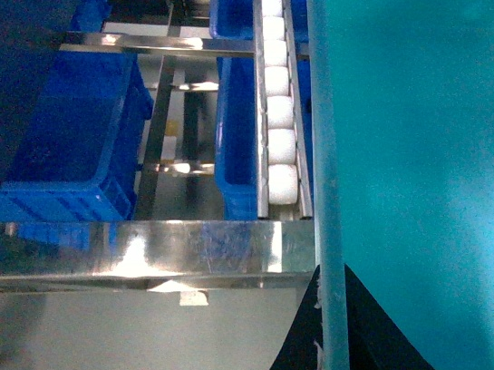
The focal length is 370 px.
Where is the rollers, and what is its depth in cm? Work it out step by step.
Location: (279, 106)
Endpoints: (267, 112), (292, 112)
Span in pixels = 292 − 267 = 25 px
Actual span ≈ 2.2 cm
Depth = focal length × actual span / span in pixels = 370 × 2.2 / 25 = 32.6 cm
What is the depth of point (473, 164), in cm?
18.0
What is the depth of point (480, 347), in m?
0.15
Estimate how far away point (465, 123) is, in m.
0.18
